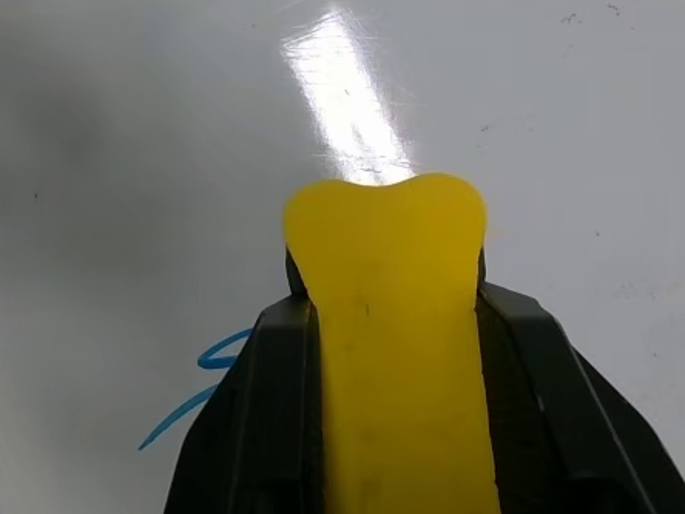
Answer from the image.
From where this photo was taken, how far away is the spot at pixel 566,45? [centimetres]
About 17.4 cm
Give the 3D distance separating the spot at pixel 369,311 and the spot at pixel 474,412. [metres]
About 0.021 m
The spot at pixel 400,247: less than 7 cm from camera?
No
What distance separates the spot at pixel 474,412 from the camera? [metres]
About 0.083 m
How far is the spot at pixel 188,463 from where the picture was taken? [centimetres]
About 6.4 cm
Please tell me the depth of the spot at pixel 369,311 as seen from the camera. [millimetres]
About 91 mm
